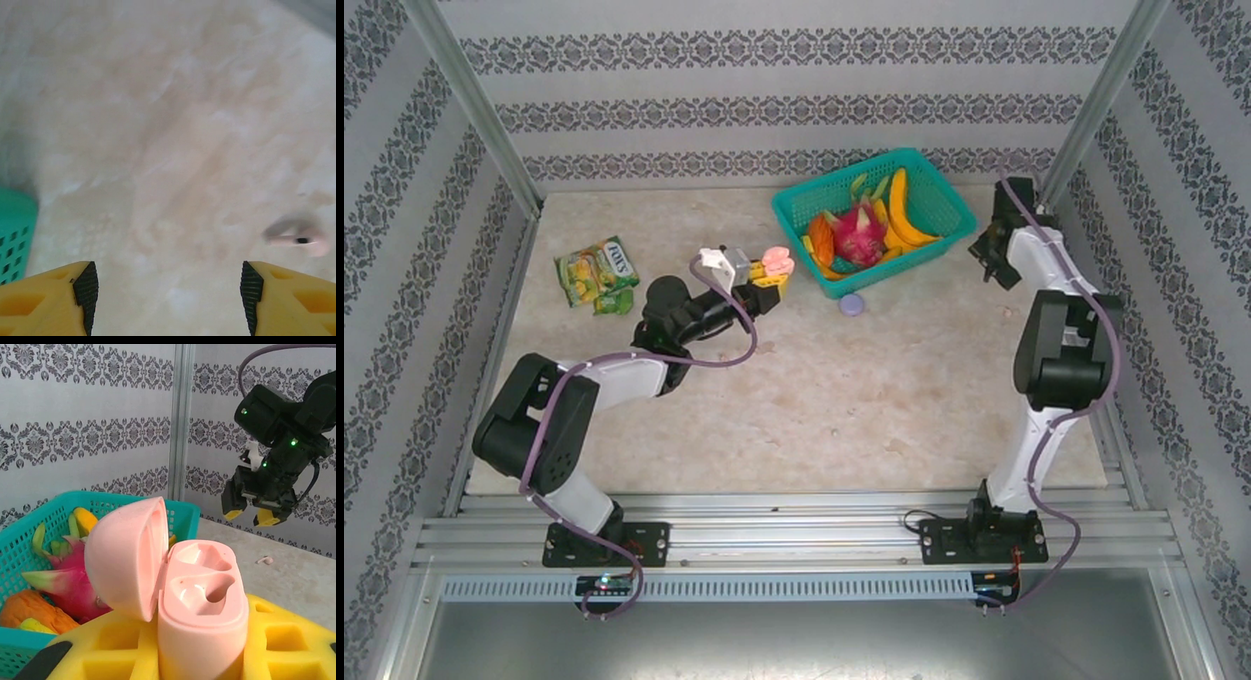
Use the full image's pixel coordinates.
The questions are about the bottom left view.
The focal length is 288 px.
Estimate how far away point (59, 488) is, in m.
0.534
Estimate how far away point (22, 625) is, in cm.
26.5
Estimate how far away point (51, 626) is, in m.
0.296
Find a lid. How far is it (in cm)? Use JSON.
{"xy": [124, 557], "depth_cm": 6.1}
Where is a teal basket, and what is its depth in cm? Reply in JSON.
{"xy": [2, 549], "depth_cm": 37.5}
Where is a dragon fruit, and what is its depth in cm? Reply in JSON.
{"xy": [72, 582], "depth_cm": 33.8}
